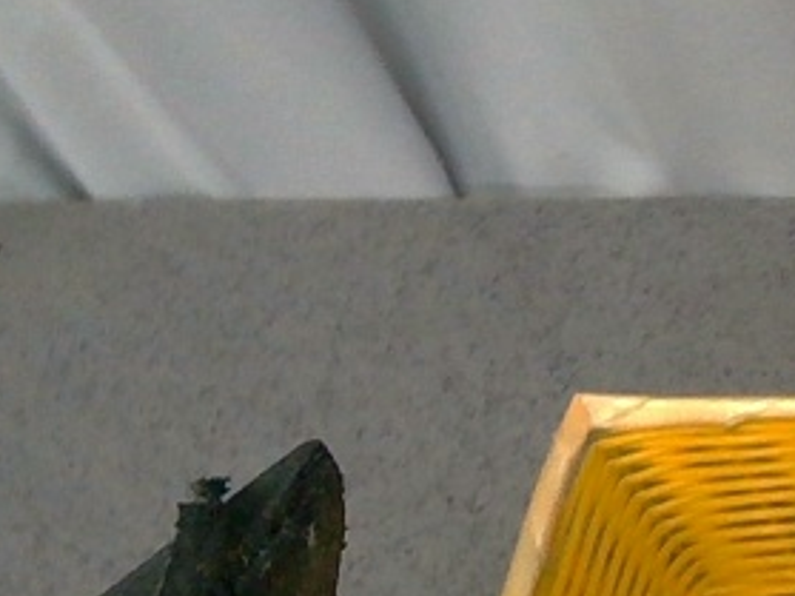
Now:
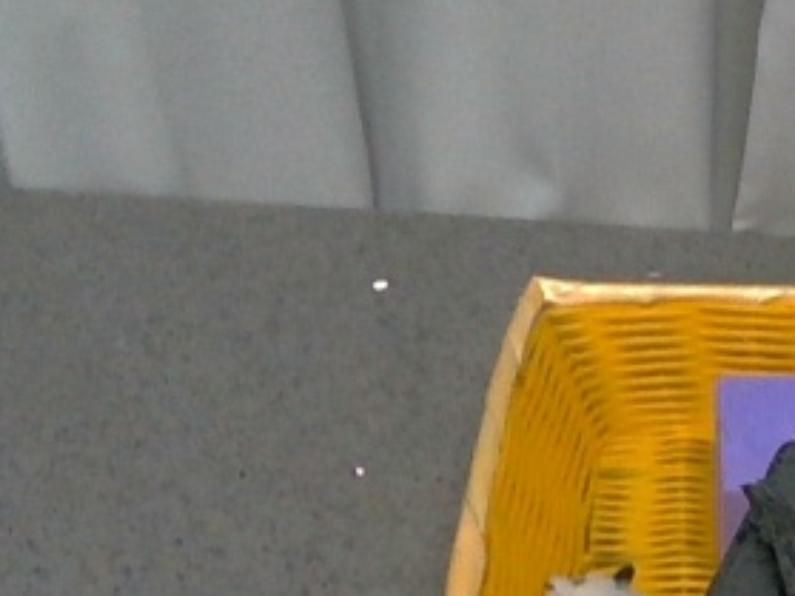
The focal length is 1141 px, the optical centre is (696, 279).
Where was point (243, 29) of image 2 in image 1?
[227, 30]
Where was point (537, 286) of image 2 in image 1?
[580, 405]
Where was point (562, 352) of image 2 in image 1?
[624, 494]
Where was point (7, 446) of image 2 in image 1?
[53, 587]
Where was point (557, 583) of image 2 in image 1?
out of view
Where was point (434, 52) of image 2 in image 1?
[467, 16]
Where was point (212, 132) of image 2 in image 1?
[246, 137]
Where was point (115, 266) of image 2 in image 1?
[173, 312]
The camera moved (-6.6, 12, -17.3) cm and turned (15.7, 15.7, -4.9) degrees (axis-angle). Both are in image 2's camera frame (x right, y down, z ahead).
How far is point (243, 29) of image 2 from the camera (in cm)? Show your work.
In image 1: (227, 30)
Lens distortion: small
With the camera's turn undone = (227, 30) rotated by (-15.7, -15.7, 4.9) degrees = (-162, 274)
Shift in x = -162 − 243 = -405 px
Pixels from centre = -162 − 696 = -858 px
Depth = (focal length × move right − pixels from centre × move ahead) ÷ shift = (1141 × (-6.6) − (-858) × (-17.3)) ÷ (-405) = (-7530.6 − 14843.4) ÷ (-405) = -22374 ÷ (-405) = 55.2 cm
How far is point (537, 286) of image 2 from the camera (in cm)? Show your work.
In image 1: (580, 405)
Lens distortion: small
With the camera's turn undone = (580, 405) rotated by (-15.7, -15.7, 4.9) degrees = (196, 737)
Shift in y = 737 − 286 = 451 px
Pixels from centre = 737 − 279 = 458 px
Depth = (focal length × move down − pixels from centre × move ahead) ÷ shift = (1141 × 12 − 458 × (-17.3)) ÷ 451 = (13692 − (-7923.4)) ÷ 451 = 21615.4 ÷ 451 = 47.9 cm
